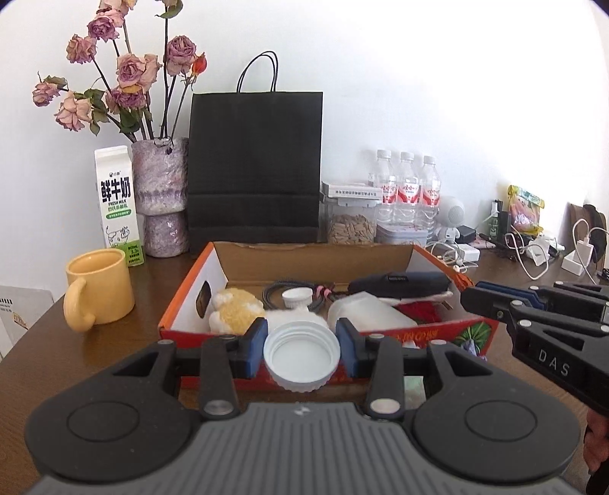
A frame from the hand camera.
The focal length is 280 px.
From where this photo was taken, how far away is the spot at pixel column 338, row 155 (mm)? The camera is 620 mm from the spot at pixel column 338, row 155.
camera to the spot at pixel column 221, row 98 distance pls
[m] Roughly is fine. It's roughly 0.46 m from the lens.
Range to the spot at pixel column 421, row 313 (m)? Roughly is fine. Estimated at 0.31 m.
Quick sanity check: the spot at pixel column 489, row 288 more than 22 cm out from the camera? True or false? False
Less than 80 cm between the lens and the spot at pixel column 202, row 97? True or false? True
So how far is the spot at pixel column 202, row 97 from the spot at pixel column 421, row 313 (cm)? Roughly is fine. 51 cm
